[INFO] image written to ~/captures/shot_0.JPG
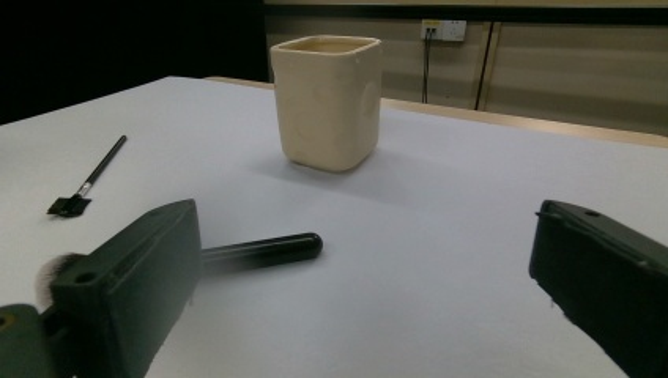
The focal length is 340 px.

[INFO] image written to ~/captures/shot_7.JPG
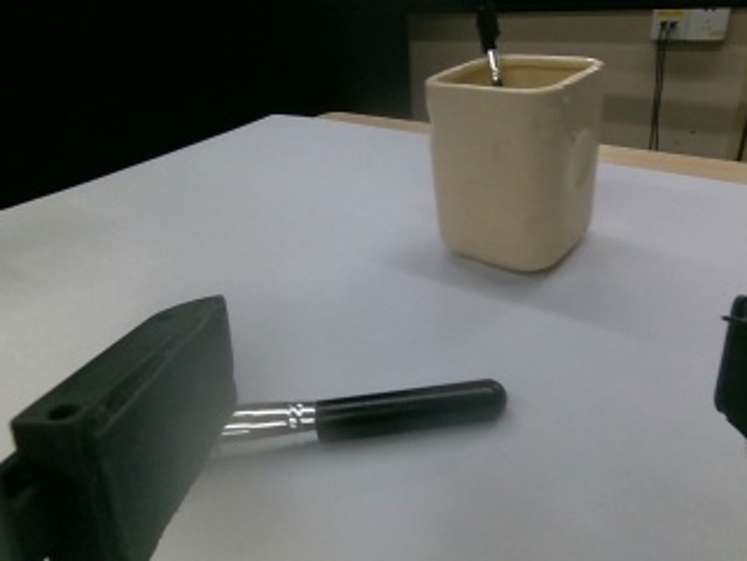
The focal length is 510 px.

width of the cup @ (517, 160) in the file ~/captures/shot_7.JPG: 0.093 meters.
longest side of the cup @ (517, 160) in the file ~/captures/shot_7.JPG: 0.134 meters.
